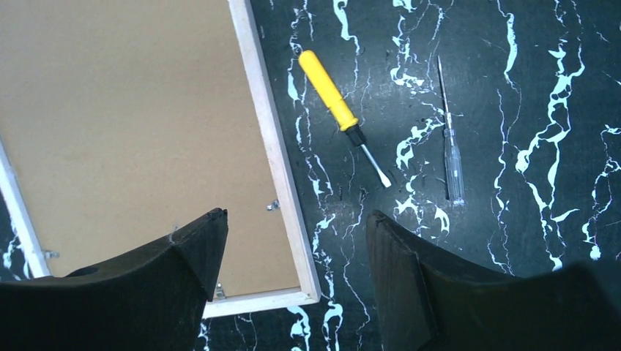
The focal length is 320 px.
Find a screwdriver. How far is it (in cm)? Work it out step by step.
Pixel: (311, 66)
Edges: (303, 51), (387, 187)
Size in the image = √((387 − 303)² + (187 − 51)²) = 160 px
True size ≈ 14.8 cm
Depth = focal length × true size / size in the image = 320 × 14.8 / 160 = 29.6 cm
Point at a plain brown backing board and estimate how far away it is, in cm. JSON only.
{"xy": [130, 133], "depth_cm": 33.4}
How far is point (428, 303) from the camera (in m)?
0.08
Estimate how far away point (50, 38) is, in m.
0.33
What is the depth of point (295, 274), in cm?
33.2
